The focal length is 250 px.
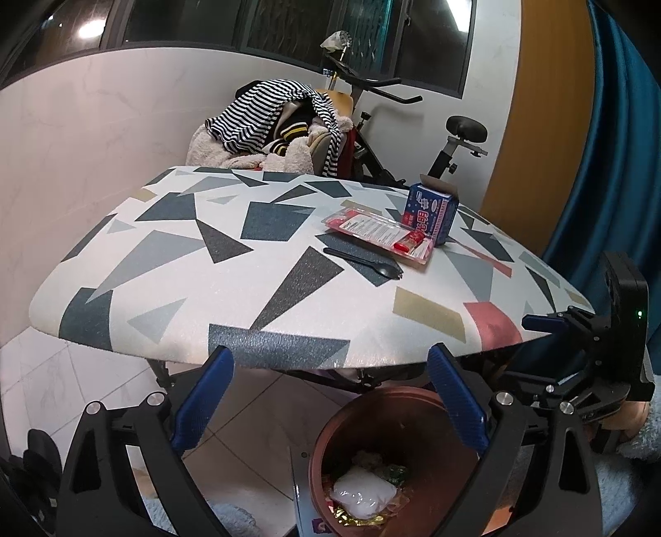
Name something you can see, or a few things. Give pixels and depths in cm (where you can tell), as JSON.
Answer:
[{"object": "blue curtain", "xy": [612, 165]}, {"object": "blue carton", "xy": [432, 215], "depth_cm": 38.4}, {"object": "patterned table", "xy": [174, 289], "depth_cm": 21.6}, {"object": "clear pink blister pack", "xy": [380, 234]}, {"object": "white bag", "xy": [364, 492], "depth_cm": 32.0}, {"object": "brown trash bin", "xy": [339, 434]}]

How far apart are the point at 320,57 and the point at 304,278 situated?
6.298 ft

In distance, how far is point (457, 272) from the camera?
34.1 centimetres

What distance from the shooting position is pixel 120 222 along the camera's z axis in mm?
300

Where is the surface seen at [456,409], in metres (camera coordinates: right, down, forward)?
(0.047, 0.049, 0.075)

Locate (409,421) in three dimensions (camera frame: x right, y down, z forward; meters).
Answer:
(0.139, 0.252, 0.367)

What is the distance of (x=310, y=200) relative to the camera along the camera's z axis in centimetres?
48.0

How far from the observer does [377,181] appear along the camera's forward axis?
3.679 feet

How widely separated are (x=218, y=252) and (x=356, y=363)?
0.660 feet

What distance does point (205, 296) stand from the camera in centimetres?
21.9

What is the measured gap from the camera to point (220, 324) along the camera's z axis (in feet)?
0.647

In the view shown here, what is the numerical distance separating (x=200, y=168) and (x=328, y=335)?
60.6 centimetres

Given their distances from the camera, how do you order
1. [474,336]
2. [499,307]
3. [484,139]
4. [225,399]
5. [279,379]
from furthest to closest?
[484,139], [279,379], [225,399], [499,307], [474,336]

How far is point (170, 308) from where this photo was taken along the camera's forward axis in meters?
0.197

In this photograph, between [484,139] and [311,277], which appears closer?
[311,277]

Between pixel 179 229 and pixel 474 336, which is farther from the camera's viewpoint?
pixel 179 229

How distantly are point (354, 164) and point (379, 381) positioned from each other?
110.5cm

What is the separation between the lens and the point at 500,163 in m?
0.642
